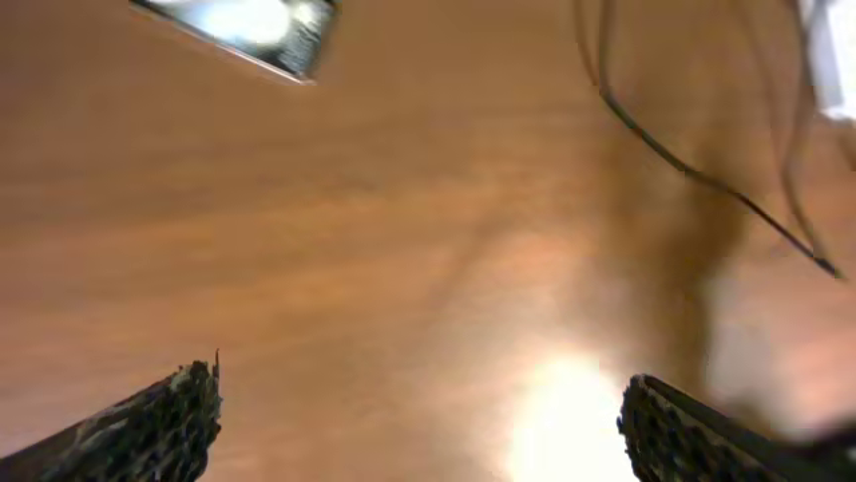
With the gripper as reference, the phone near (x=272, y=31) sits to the left.
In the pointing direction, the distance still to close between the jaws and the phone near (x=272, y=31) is 11 inches.
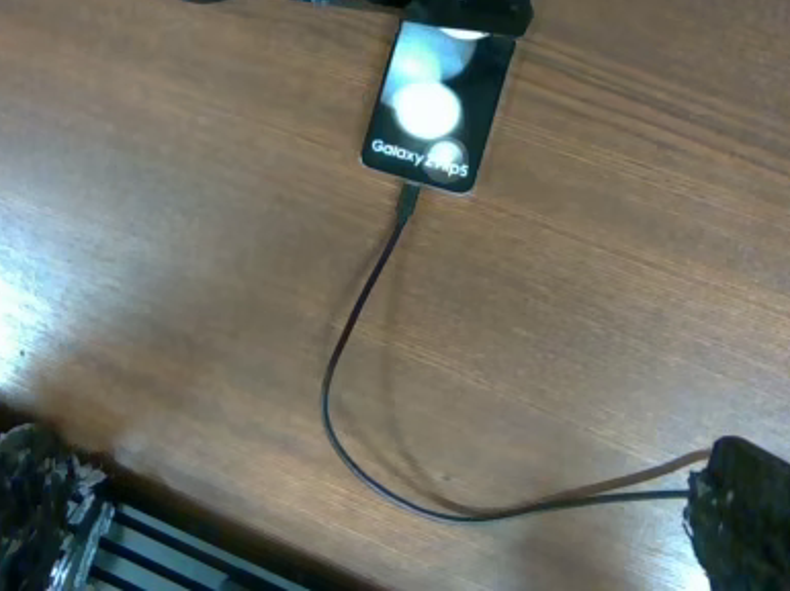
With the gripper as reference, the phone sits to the right.
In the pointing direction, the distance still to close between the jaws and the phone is 13 inches.
